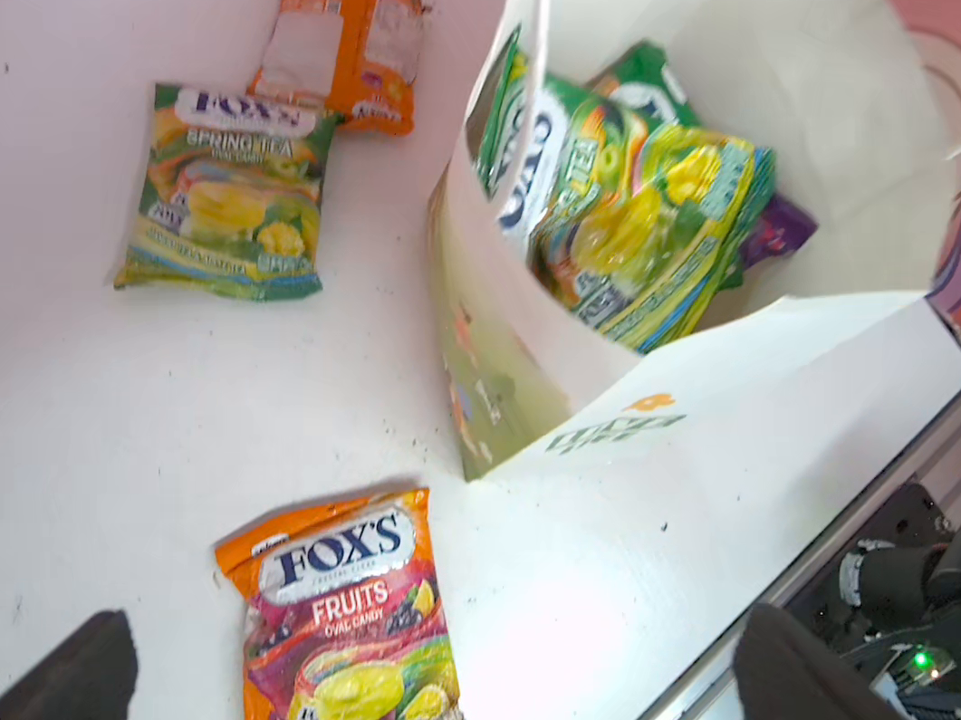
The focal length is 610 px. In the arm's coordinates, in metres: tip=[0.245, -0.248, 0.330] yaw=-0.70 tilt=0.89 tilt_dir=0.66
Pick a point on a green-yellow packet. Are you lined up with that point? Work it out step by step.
Green-yellow packet: pixel (227, 193)
Going straight down, the gripper lands at: (293, 597)
Offset right in the image: about -0.062 m
Offset up in the image: about 0.235 m
Image right, in the arm's axes = (cos(yaw), sin(yaw)) = (cos(-0.70), sin(-0.70)) = (0.765, -0.644)
Image up, in the arm's axes = (-sin(yaw), cos(yaw)) = (0.644, 0.765)
Move = offset right * image right + offset up * image up = -0.062 * (0.765, -0.644) + 0.235 * (0.644, 0.765) = (0.104, 0.220) m
New position = tip + move = (0.245, -0.248) + (0.104, 0.220) = (0.349, -0.028) m
Length of the move = sqrt(0.104^2 + 0.220^2) = 0.243 m
Lined up (within 0.02 m)? 0.243 >= 0.02, so no
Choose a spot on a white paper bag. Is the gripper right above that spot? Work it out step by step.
White paper bag: pixel (801, 42)
Going straight down, the gripper lands at: (293, 597)
Offset right in the image: about 0.206 m
Offset up in the image: about 0.229 m
Image right, in the arm's axes = (cos(yaw), sin(yaw)) = (cos(-0.70), sin(-0.70)) = (0.765, -0.644)
Image up, in the arm's axes = (-sin(yaw), cos(yaw)) = (0.644, 0.765)
Move = offset right * image right + offset up * image up = 0.206 * (0.765, -0.644) + 0.229 * (0.644, 0.765) = (0.305, 0.043) m
New position = tip + move = (0.245, -0.248) + (0.305, 0.043) = (0.550, -0.205) m
Length of the move = sqrt(0.305^2 + 0.043^2) = 0.308 m
Lined up (within 0.02 m)? 0.308 >= 0.02, so no
